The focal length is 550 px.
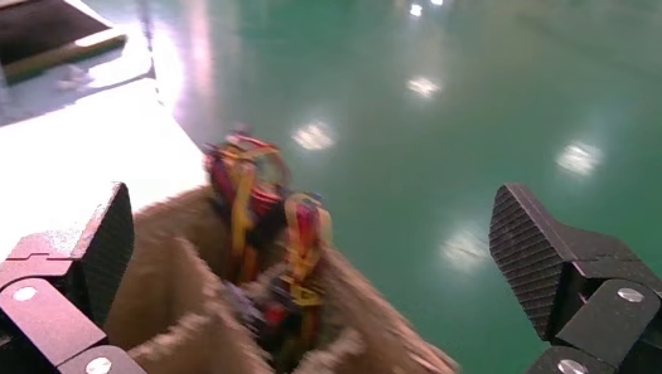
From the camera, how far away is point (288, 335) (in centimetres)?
43.6

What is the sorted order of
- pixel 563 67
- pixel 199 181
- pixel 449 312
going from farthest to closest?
pixel 563 67
pixel 449 312
pixel 199 181

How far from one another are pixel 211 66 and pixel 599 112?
1.775 metres

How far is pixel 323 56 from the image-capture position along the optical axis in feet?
9.078

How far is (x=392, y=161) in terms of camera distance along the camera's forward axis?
2.129 metres

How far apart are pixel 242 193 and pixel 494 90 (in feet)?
7.622

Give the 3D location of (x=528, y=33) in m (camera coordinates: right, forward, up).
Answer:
(1.074, 3.095, 0.845)

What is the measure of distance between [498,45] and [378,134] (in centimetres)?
110.0

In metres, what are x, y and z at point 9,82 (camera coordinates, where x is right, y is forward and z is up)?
(-0.982, 1.573, 0.319)

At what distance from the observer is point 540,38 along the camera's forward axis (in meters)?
3.046

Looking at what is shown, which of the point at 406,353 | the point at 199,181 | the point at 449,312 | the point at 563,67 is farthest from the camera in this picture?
the point at 563,67

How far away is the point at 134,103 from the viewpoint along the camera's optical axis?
3.507 ft

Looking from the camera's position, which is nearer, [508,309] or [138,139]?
[138,139]

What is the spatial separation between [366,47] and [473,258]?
1460 mm

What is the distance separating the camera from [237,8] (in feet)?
10.385

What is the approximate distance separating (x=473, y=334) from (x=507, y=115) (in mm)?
1187

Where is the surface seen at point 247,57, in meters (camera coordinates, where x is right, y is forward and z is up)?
(-0.421, 2.710, 0.652)

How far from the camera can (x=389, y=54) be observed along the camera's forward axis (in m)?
2.800

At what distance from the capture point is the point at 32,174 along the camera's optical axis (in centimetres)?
89.3

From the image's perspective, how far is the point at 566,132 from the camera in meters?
2.361

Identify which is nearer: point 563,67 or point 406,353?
point 406,353

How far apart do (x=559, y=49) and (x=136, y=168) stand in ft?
8.603

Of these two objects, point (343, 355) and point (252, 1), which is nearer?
point (343, 355)
